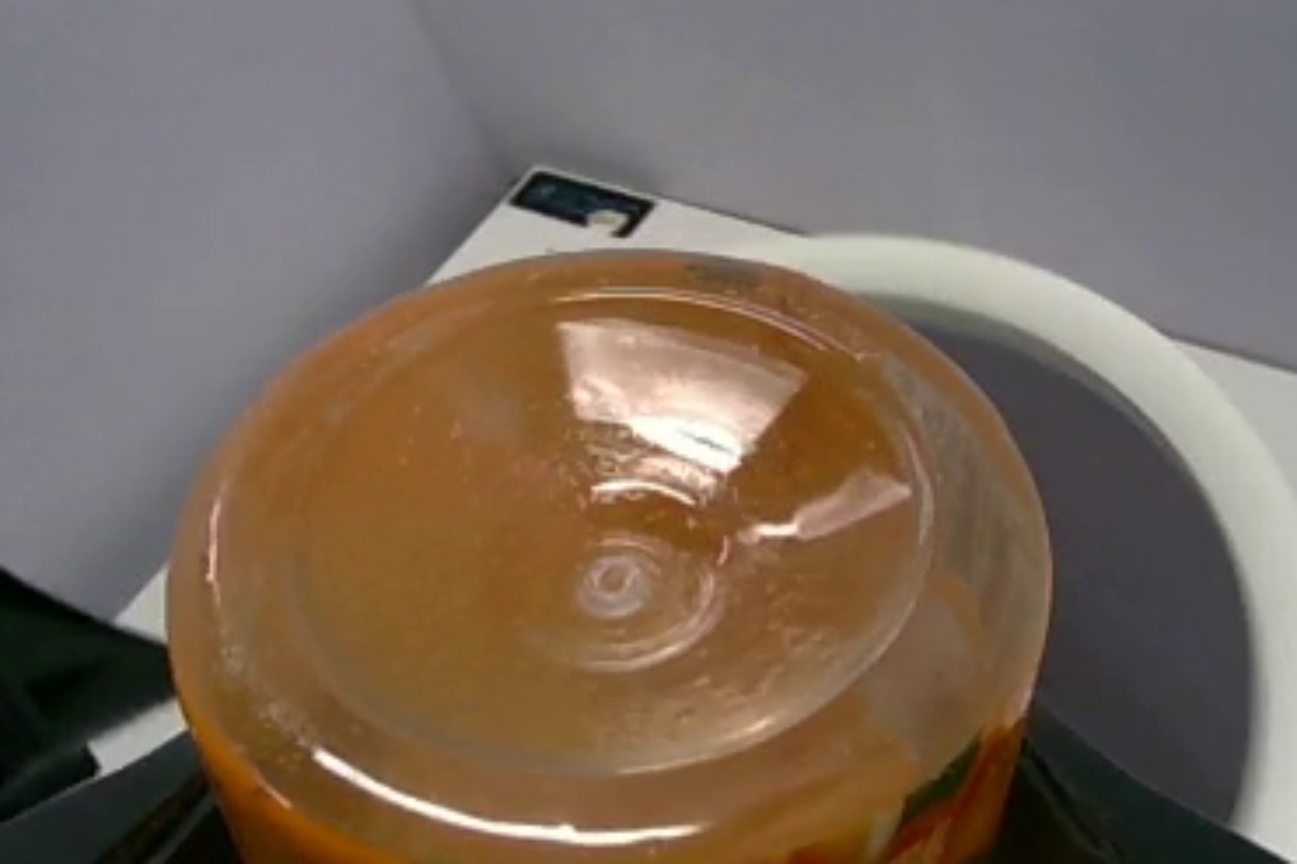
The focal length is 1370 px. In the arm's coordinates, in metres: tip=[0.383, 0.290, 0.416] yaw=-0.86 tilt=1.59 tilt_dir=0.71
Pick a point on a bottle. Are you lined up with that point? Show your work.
Bottle: at (613, 589)
Spot straight below the gripper: (652, 691)
Gap right in the picture ≈ 0.014 m (measured in the arm's xy plane; from this camera angle, the point appears left of the landing spot)
Gap up in the picture ≈ -0.021 m (measured in the arm's xy plane; from this camera angle, the point appears above the landing spot)
Picture right, in the arm's axes = (cos(yaw), sin(yaw)) = (cos(-0.86), sin(-0.86)) = (0.652, -0.758)
Picture up, in the arm's axes = (-sin(yaw), cos(yaw)) = (0.758, 0.652)
Move = gap right × picture right + gap up × picture up = 0.014 × (0.652, -0.758) + (-0.021) × (0.758, 0.652) = (-0.007, -0.024) m
Target = tip + move = (0.383, 0.290) + (-0.007, -0.024) = (0.376, 0.266) m
Length of the move = √((-0.007)² + (-0.024)²) = 0.025 m
Lined up (within 0.02 m)? 0.025 ≥ 0.02, so no
